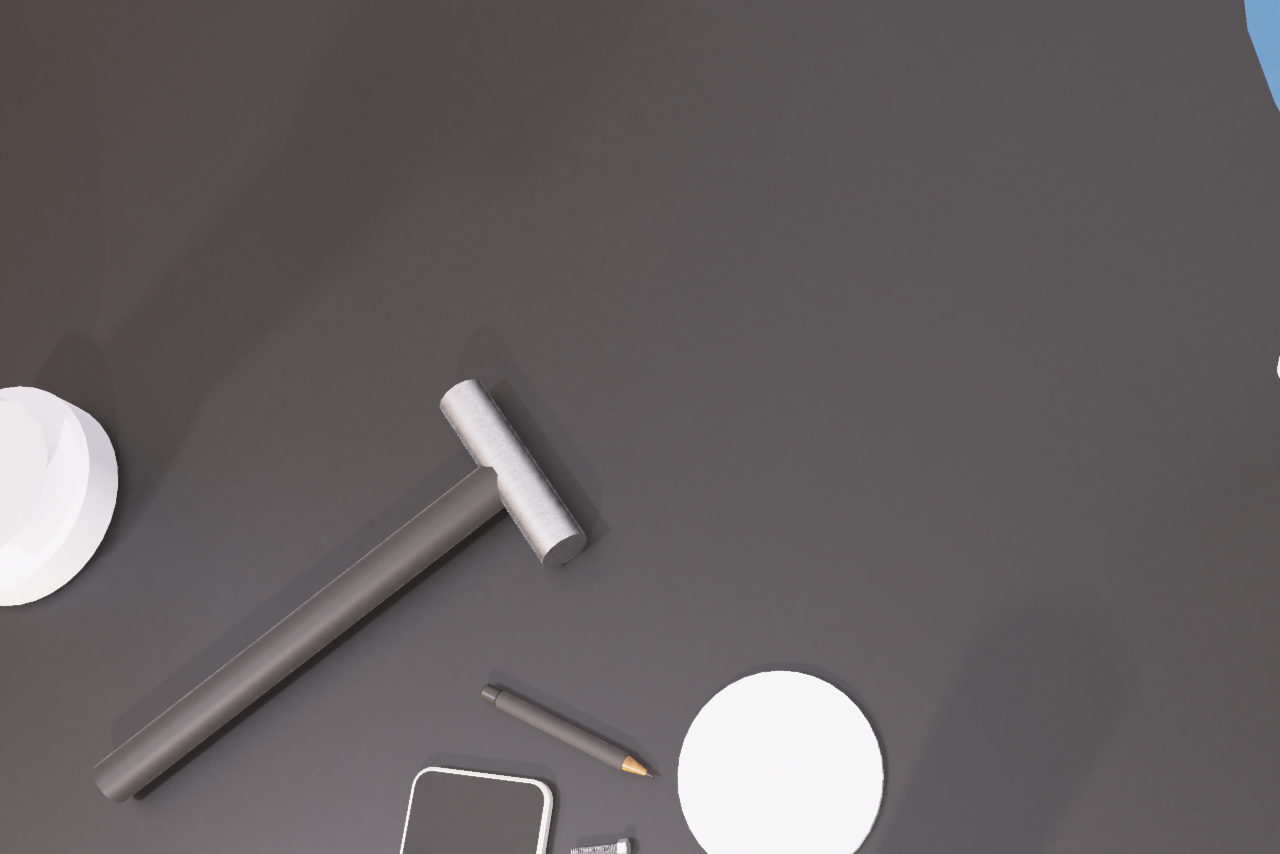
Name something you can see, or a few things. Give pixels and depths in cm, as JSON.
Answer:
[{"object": "hammer", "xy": [364, 587], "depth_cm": 81.3}, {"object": "pen", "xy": [562, 730], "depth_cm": 77.0}]

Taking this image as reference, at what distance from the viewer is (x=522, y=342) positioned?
85.8 cm

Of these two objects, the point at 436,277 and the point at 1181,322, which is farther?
the point at 436,277

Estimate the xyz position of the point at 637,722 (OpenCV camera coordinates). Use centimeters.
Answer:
(-0.1, 14.6, 76.8)

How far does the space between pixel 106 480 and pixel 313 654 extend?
177 millimetres

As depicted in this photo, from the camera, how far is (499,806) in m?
0.768

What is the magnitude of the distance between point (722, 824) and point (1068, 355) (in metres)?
0.282

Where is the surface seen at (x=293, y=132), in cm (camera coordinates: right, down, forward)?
(-21.3, -18.1, 95.6)

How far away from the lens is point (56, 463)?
0.887m

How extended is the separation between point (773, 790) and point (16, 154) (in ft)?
2.155

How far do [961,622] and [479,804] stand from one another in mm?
253

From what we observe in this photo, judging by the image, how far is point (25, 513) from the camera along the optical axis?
0.855 metres

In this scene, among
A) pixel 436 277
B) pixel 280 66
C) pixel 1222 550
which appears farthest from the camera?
pixel 280 66

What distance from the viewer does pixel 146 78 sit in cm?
100.9

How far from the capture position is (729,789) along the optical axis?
2.426 ft

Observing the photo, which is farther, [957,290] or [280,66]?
[280,66]

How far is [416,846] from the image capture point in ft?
2.542

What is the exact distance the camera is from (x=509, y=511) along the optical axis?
80.5cm
